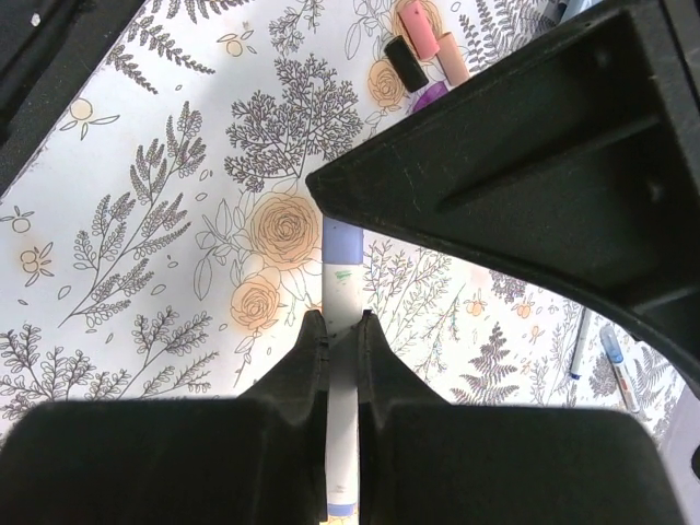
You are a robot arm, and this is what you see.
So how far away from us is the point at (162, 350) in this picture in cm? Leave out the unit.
20.3
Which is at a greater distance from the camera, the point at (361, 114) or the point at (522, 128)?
point at (361, 114)
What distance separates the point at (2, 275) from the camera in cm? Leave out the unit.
16.6
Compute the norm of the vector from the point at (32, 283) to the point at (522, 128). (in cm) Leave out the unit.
18.8
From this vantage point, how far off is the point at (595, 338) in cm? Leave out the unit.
41.7
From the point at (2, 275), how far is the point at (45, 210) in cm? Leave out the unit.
3.0
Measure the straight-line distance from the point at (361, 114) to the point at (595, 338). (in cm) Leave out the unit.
33.1
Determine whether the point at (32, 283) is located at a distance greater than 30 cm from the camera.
No
